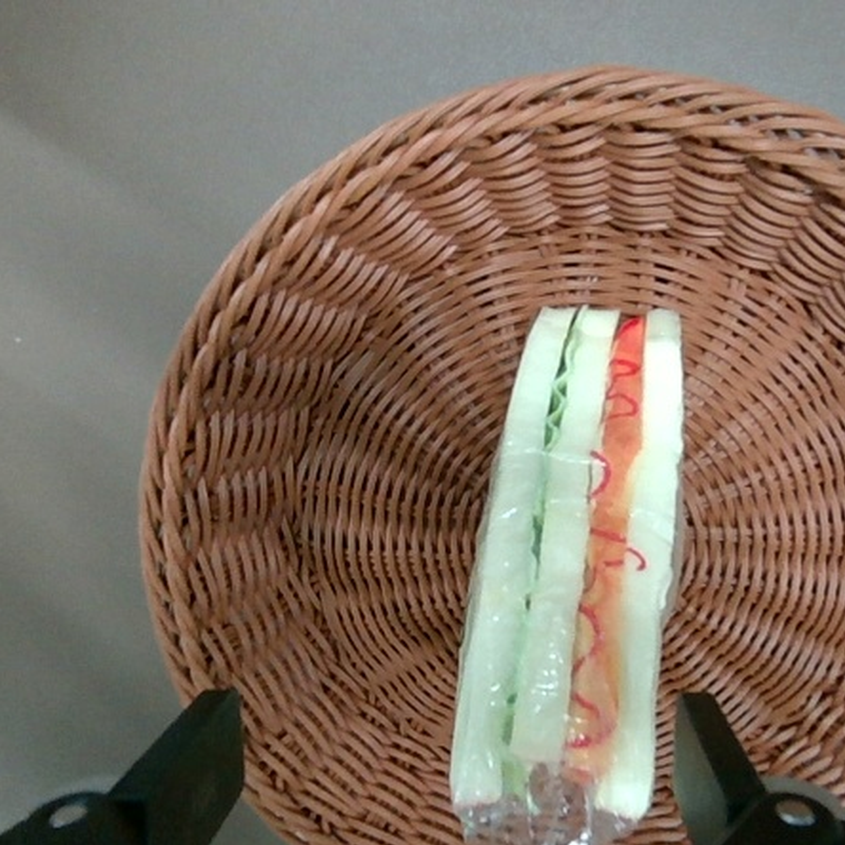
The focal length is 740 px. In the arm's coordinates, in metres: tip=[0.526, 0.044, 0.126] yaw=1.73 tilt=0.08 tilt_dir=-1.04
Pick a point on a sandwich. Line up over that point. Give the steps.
Sandwich: at (573, 589)
Spot straight below the gripper: (471, 678)
Gap right in the picture ~ 0.025 m
Gap up in the picture ~ 0.017 m
Picture right, in the arm's axes = (cos(yaw), sin(yaw)) = (cos(1.73), sin(1.73)) = (-0.159, 0.987)
Picture up, in the arm's axes = (-sin(yaw), cos(yaw)) = (-0.987, -0.159)
Move = gap right * picture right + gap up * picture up = 0.025 * (-0.159, 0.987) + 0.017 * (-0.987, -0.159) = (-0.021, 0.022) m
Target = tip + move = (0.526, 0.044) + (-0.021, 0.022) = (0.505, 0.066) m
Length of the move = sqrt((-0.021)**2 + 0.022**2) = 0.030 m
Already lined up (within 0.02 m)? 0.030 >= 0.02, so no
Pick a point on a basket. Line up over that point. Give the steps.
Basket: at (288, 438)
Spot straight below the gripper: (471, 678)
Gap right in the picture ~ -0.078 m
Gap up in the picture ~ 0.042 m
Picture right, in the arm's axes = (cos(yaw), sin(yaw)) = (cos(1.73), sin(1.73)) = (-0.159, 0.987)
Picture up, in the arm's axes = (-sin(yaw), cos(yaw)) = (-0.987, -0.159)
Move = gap right * picture right + gap up * picture up = -0.078 * (-0.159, 0.987) + 0.042 * (-0.987, -0.159) = (-0.029, -0.084) m
Target = tip + move = (0.526, 0.044) + (-0.029, -0.084) = (0.497, -0.040) m
Length of the move = sqrt((-0.029)**2 + (-0.084)**2) = 0.089 m
Already lined up (within 0.02 m)? 0.089 >= 0.02, so no
